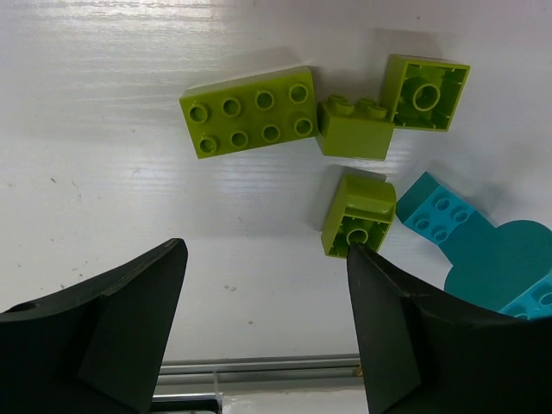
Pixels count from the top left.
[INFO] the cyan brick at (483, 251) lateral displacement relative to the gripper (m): right by 0.119
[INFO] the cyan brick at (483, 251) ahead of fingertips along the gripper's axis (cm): 1.8
